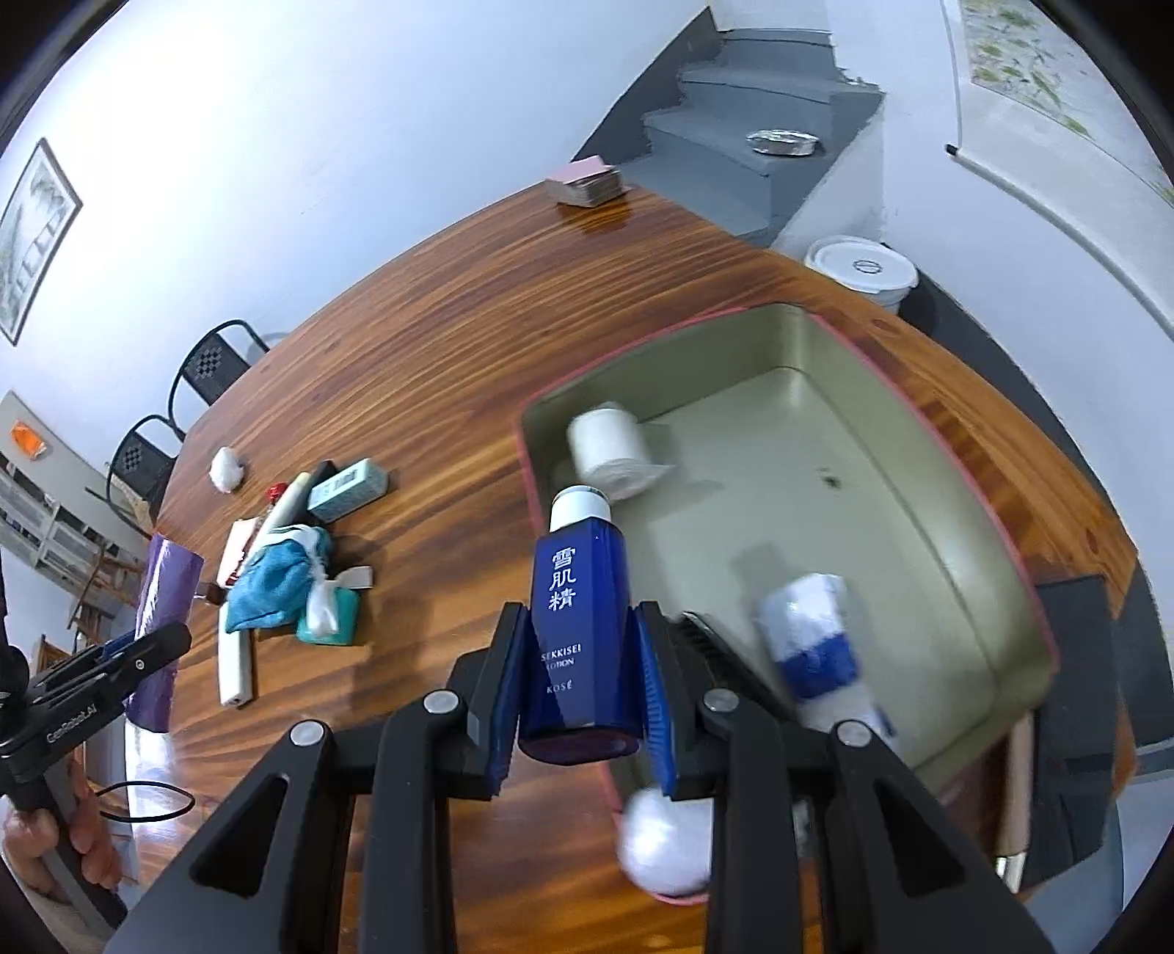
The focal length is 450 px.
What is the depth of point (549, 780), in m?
0.189
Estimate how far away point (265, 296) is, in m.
1.519
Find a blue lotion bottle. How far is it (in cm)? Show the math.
Location: (584, 624)
Opposite edges: (530, 621), (637, 631)
Span in pixels = √((637 − 530)² + (631 − 621)²) = 107 px
True span ≈ 2.7 cm
Depth = focal length × true span / span in pixels = 450 × 2.7 / 107 = 11.4 cm
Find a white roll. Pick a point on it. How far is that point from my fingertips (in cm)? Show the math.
Where the fingertips would meet: at (582, 625), depth ≈ 12.9 cm
White roll: at (613, 448), depth ≈ 22.7 cm
Forward = object depth − fingertip depth = 22.7 − 12.9 = 9.8 cm
Right of the fingertips ≈ 1.7 cm
Down from the fingertips ≈ -6.3 cm
Distance = √(forward² + right² + down²) = √(9.8² + 1.7² + (-6.3)²) = 11.8 cm
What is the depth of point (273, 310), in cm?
158.8
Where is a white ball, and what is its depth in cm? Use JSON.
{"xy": [665, 845], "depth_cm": 10.3}
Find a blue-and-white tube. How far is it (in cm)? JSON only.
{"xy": [815, 646], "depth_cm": 15.3}
